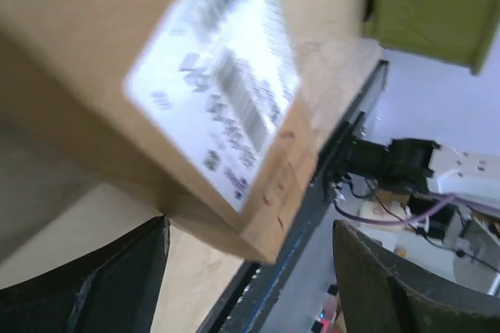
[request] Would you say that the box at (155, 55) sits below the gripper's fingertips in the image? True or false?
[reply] false
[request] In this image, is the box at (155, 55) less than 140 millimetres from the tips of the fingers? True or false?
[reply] true
